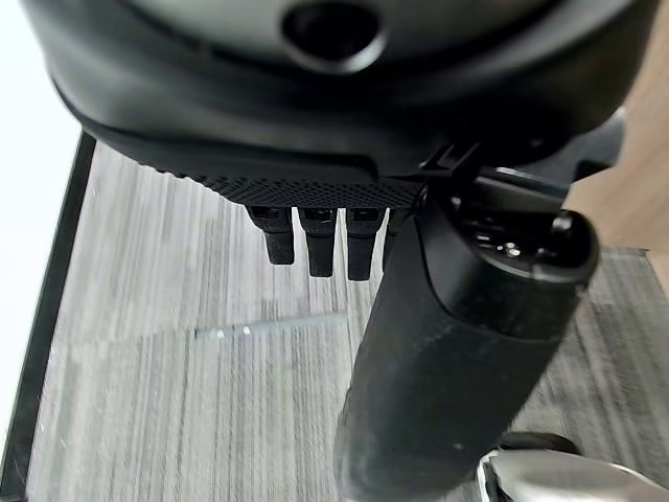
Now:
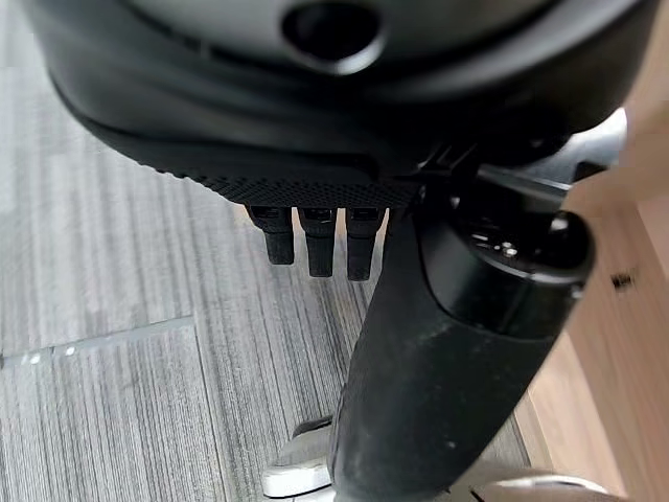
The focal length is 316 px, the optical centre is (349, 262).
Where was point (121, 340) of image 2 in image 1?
[287, 326]
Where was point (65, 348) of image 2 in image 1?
[243, 328]
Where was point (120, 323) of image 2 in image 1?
[288, 312]
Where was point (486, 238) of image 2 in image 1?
on the gripper
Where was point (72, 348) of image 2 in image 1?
[248, 329]
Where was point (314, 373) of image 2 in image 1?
hidden
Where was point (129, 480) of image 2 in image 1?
[280, 458]
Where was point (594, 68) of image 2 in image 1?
on the gripper
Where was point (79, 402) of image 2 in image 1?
[249, 376]
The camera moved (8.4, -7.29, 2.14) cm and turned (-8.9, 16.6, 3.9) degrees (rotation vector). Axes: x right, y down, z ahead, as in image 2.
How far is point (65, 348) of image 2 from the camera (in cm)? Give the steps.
Match in image 1: (243, 328)
Lens distortion: small
Corrected for the turn = (243, 328) rotated by (8.9, -16.6, -3.9) degrees = (135, 295)
Disparity in x = 135 − 65 = 70 px
Pixels from centre = 135 − 349 = -214 px
Depth = (focal length × move right − pixels from centre × move ahead) / disparity = (316 × 8.4 − (-214) × 2.14) / 70 = (2654.4 − (-457.96)) / 70 = 3112.36 / 70 = 44.5 cm
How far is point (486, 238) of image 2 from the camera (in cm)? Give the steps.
Match in image 1: it moves with the camera, so can't triangulate
Depth by eye ≈ 5.8 cm
